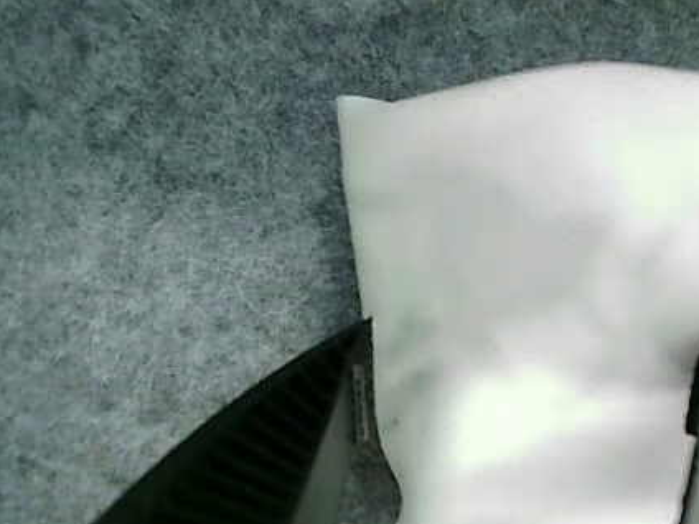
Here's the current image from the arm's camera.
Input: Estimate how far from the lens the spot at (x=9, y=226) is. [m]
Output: 0.151m.
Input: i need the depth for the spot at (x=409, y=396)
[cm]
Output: 14.5cm.
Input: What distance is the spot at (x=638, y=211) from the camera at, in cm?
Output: 12.7cm.
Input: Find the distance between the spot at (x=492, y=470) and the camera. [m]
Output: 0.143m.
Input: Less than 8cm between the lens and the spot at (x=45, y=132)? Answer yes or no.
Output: No.
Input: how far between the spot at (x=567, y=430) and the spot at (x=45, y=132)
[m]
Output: 0.114m.
